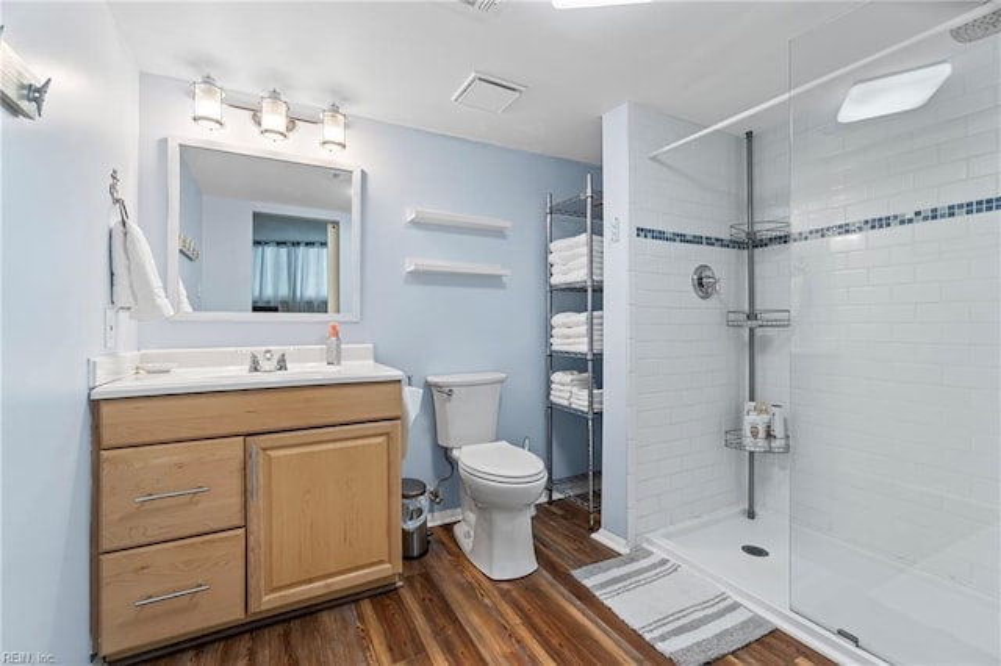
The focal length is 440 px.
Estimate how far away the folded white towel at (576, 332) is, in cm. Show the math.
Opposite edges: (551, 332), (602, 332)
Physical span ≈ 28.7 cm
Apparent span = 602 − 551 = 51 px
Distance = focal length × physical span ÷ apparent span = 440 × 28.7 ÷ 51 = 247.6 cm
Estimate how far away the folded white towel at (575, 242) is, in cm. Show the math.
Opposite edges: (548, 244), (602, 240)
Physical span ≈ 30.6 cm
Apparent span = √((602 − 548)² + (244 − 240)²) = 54 px
Distance = focal length × physical span ÷ apparent span = 440 × 30.6 ÷ 54 = 249.3 cm
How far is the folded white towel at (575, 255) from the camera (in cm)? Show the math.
Opposite edges: (548, 257), (603, 253)
Physical span ≈ 31.1 cm
Apparent span = √((603 − 548)² + (257 − 253)²) = 55 px
Distance = focal length × physical span ÷ apparent span = 440 × 31.1 ÷ 55 = 248.8 cm
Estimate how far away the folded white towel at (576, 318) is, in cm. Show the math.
Opposite edges: (550, 319), (602, 318)
Physical span ≈ 29.1 cm
Apparent span = √((602 − 550)² + (319 − 318)²) = 52 px
Distance = focal length × physical span ÷ apparent span = 440 × 29.1 ÷ 52 = 246.2 cm
